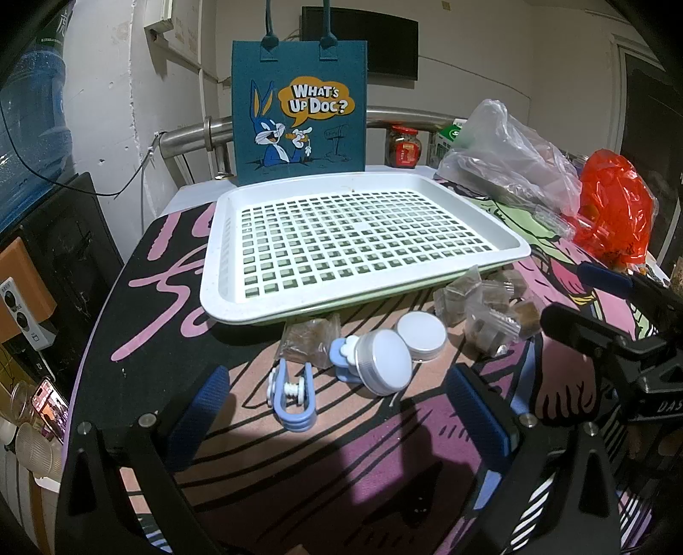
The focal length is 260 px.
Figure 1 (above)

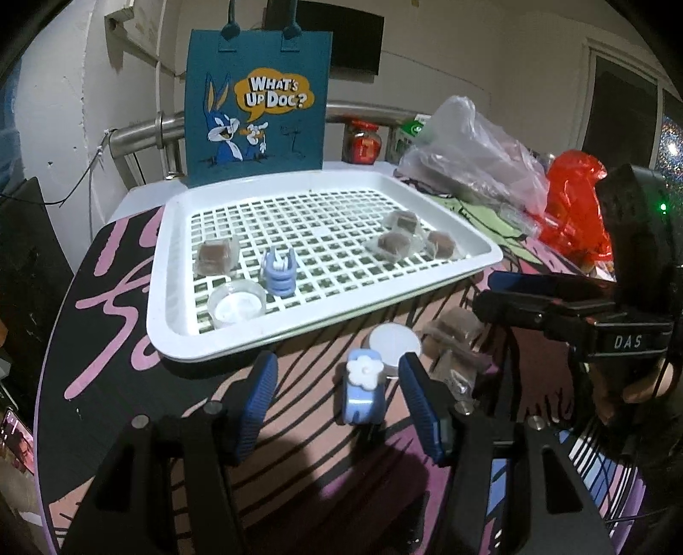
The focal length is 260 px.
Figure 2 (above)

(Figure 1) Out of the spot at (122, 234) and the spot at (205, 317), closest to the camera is the spot at (205, 317).
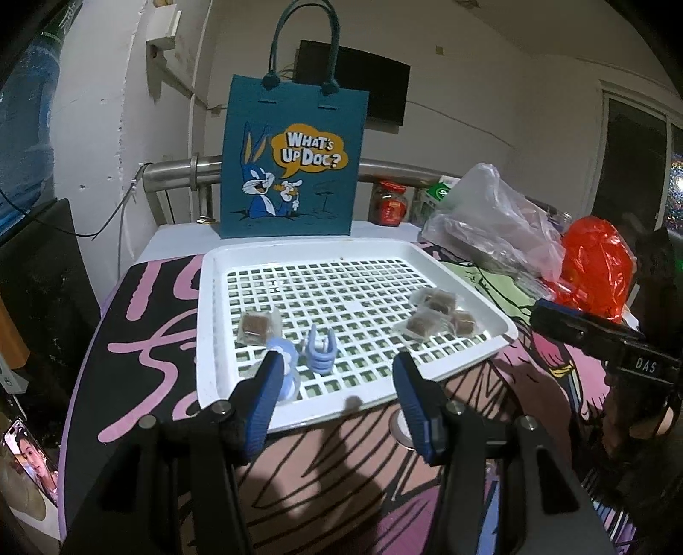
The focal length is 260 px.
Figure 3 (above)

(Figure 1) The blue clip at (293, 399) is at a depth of 14.6 cm.
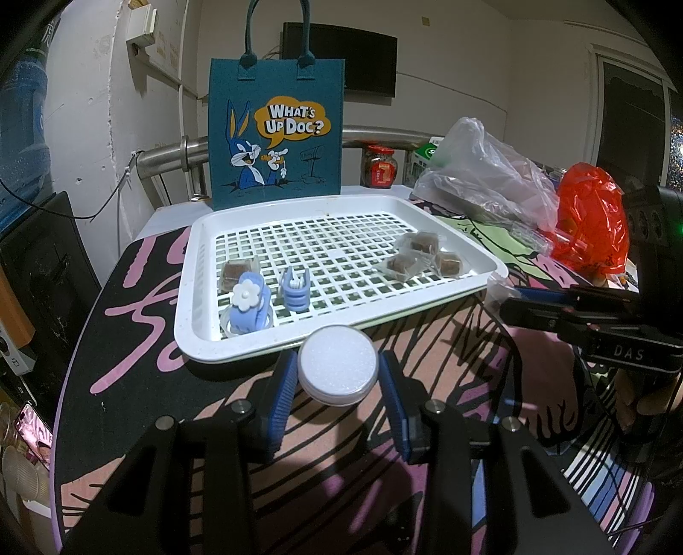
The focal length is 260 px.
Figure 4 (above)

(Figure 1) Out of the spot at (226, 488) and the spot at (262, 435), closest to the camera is the spot at (226, 488).
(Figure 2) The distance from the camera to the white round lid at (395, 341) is 16.8 cm.
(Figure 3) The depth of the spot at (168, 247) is 38.3 cm.
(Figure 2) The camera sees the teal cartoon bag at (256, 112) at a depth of 36.6 cm.
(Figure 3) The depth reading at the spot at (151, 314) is 23.8 cm.
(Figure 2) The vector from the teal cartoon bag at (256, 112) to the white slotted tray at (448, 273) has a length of 41.3 cm.
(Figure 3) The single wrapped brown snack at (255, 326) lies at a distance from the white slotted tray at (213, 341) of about 4.1 cm.
